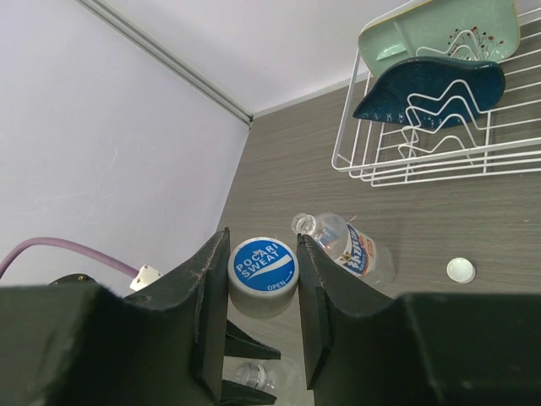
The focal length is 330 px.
Prompt: If the camera photo were rotated 360 degrees, which side of the white bottle cap at (264, 266) would the labelled bottle at (367, 260) appear on: left or right?
Response: right

Prompt: Pushing the labelled bottle at (367, 260) from its left side in the image, would it travel toward the middle or the edge of the photo?
Response: the edge

Prompt: Does the labelled bottle at (367, 260) miss out on being the less distant of it and the white bottle cap at (264, 266) from the lens?
Response: yes

